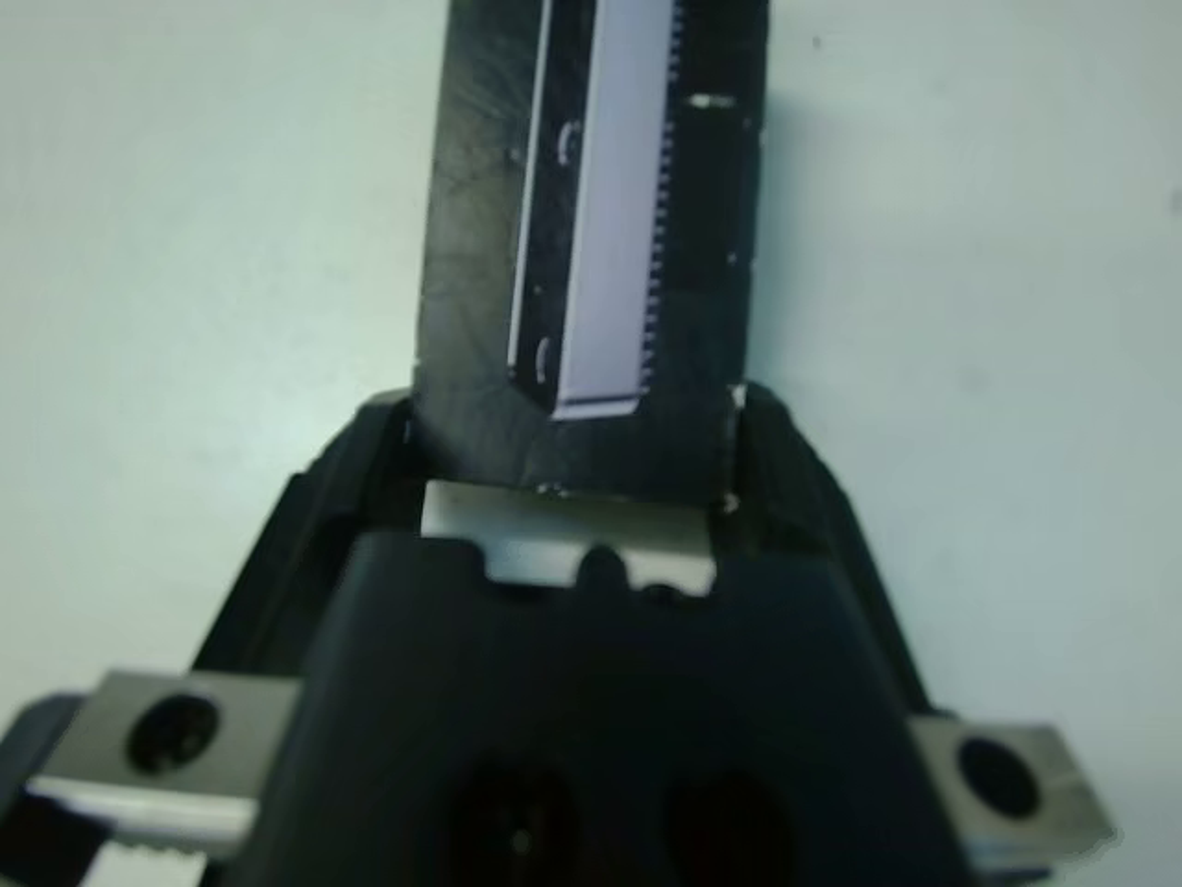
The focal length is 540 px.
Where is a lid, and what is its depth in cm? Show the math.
Location: (586, 220)
Edges: (429, 228), (751, 254)
Apparent size = √((751 - 429)² + (254 - 228)²) = 323 px
Actual size ≈ 5.6 cm
Distance from the camera = focal length · actual size / apparent size = 540 · 5.6 / 323 = 9.4 cm
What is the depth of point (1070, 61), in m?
0.126
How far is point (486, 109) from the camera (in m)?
0.097
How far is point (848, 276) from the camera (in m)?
0.118
